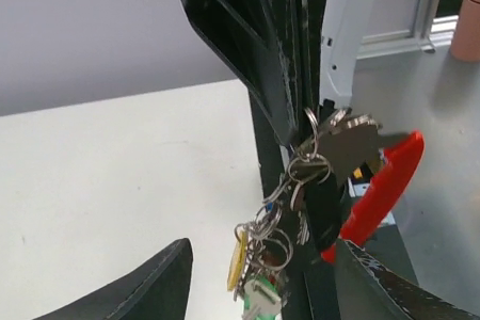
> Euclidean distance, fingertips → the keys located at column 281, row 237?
0.041 metres
